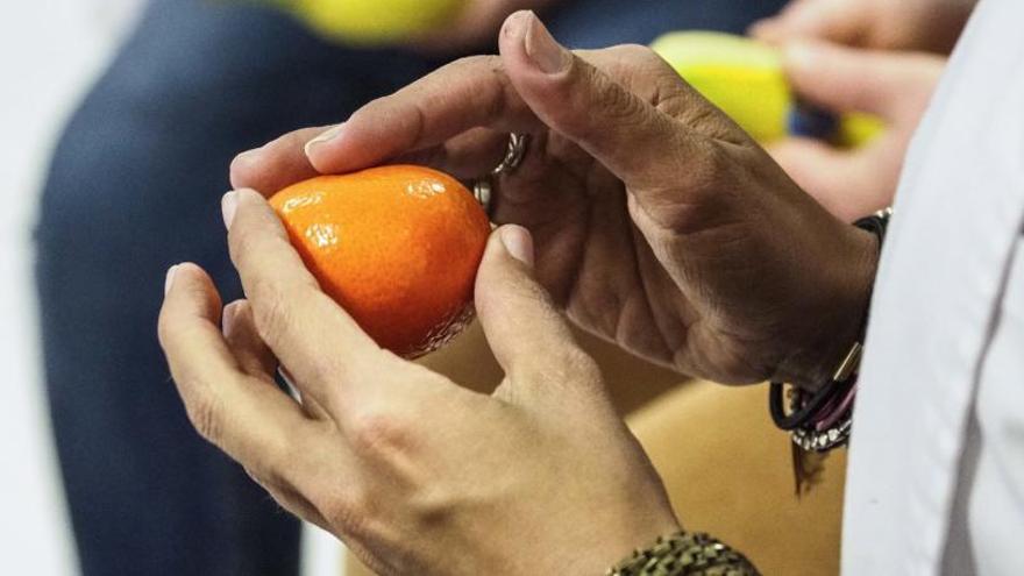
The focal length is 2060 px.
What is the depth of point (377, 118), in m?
0.612
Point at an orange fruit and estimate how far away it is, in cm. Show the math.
Position in the image: (391, 249)
Endpoints: (296, 184), (470, 307)
Apparent size = sqrt((470 - 296)**2 + (307 - 184)**2) = 213 px
Physical size ~ 6.0 cm
Depth = focal length * physical size / apparent size = 2060 * 6.0 / 213 = 58.0 cm
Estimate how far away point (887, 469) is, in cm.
50.5
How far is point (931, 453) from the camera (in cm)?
48.9
